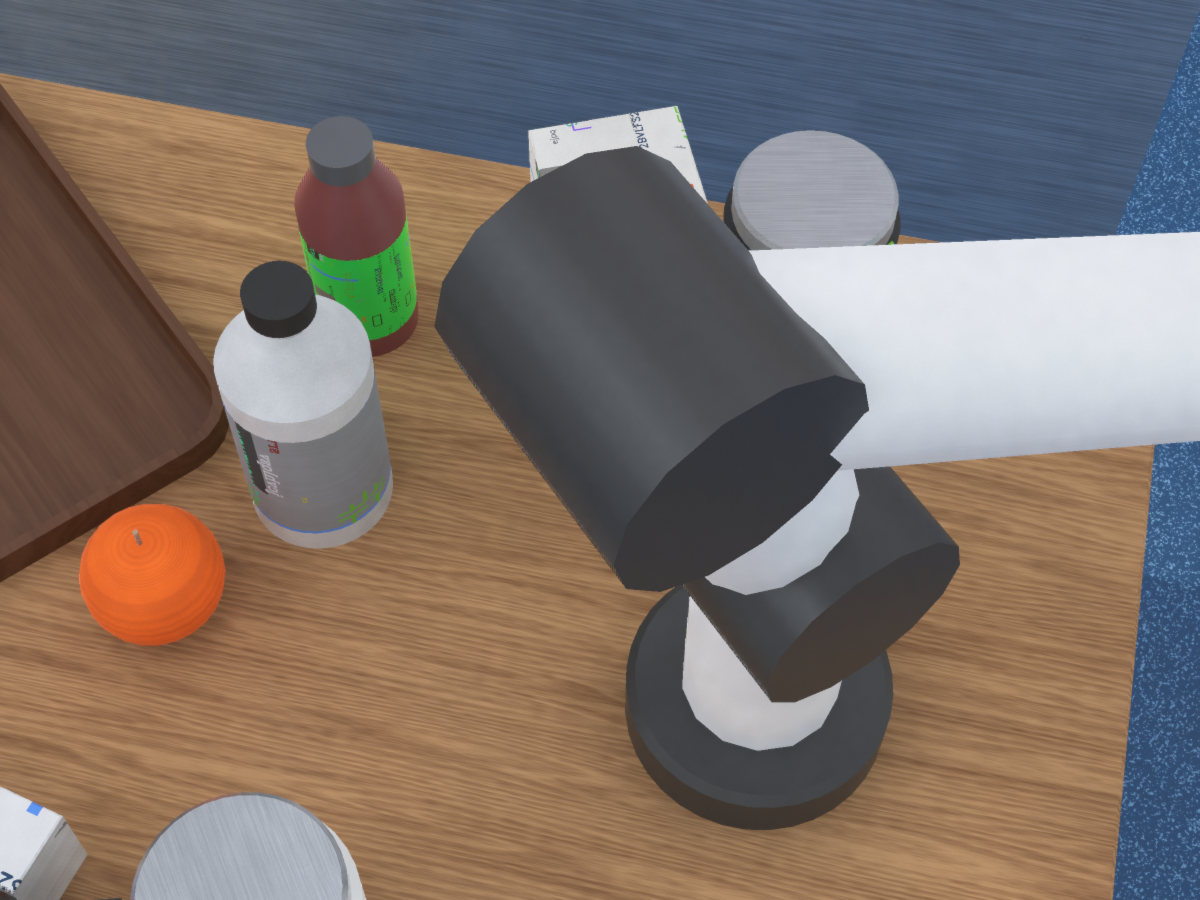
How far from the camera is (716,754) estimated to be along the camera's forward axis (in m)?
0.83

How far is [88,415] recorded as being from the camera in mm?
956

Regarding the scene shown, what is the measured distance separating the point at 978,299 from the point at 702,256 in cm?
8.8

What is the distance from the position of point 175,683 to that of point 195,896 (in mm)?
191

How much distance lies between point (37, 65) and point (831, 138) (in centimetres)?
76.4

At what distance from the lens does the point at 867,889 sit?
2.747ft

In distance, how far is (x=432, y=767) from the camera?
34.07 inches

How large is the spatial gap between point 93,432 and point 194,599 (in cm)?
13.5

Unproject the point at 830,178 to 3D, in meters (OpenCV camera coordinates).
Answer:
(0.106, -0.125, 0.898)

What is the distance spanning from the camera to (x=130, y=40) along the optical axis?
1399mm

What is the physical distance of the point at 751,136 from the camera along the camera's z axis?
133.8cm

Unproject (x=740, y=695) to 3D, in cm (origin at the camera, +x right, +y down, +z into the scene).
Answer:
(5.7, 9.9, 79.1)

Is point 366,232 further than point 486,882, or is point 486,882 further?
point 366,232

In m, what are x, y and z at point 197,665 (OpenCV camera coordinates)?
(-0.183, 0.098, 0.890)

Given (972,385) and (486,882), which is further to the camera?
(486,882)

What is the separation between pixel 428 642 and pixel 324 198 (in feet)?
0.68

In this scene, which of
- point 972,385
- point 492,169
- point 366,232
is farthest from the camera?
point 492,169

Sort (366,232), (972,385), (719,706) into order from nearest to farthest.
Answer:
(972,385) → (719,706) → (366,232)

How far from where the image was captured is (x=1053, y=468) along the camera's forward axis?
3.104ft

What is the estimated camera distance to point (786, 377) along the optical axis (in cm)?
52.3

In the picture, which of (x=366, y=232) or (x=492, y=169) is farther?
(x=492, y=169)

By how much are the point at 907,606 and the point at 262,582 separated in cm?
32.8

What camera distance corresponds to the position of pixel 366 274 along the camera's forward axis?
3.016 feet
